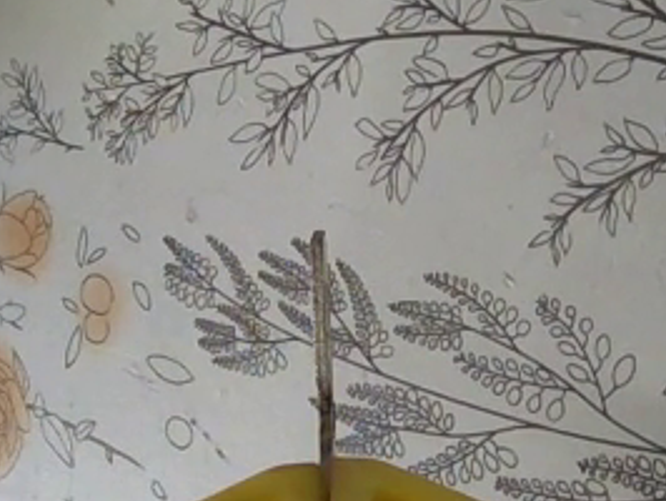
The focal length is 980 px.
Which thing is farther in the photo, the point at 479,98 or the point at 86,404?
the point at 86,404

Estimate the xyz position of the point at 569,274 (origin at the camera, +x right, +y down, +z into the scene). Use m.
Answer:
(0.034, 0.003, 0.141)

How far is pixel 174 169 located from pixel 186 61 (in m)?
0.020

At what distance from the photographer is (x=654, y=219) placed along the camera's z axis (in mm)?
134

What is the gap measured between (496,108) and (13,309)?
11.3cm

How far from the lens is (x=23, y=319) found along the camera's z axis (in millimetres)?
204

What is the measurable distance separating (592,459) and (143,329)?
0.086 meters

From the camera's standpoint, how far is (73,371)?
195 millimetres

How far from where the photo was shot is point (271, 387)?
0.556 ft

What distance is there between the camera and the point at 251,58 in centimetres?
17.1

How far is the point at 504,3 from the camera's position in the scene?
14.6 cm

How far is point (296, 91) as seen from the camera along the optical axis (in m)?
0.166

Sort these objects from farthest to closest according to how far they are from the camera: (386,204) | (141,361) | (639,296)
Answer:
1. (141,361)
2. (386,204)
3. (639,296)

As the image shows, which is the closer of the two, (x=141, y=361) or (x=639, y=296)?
(x=639, y=296)

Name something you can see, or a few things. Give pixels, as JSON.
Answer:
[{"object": "key", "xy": [321, 366]}]

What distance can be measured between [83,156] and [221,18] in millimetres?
42

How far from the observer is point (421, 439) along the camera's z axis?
6.06 inches

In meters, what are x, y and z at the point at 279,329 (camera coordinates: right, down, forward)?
(-0.009, 0.013, 0.168)
